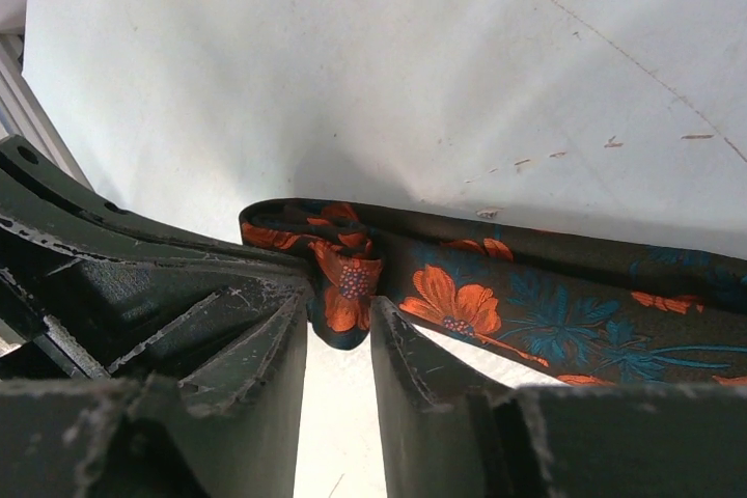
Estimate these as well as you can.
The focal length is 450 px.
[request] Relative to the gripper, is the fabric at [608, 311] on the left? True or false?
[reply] False
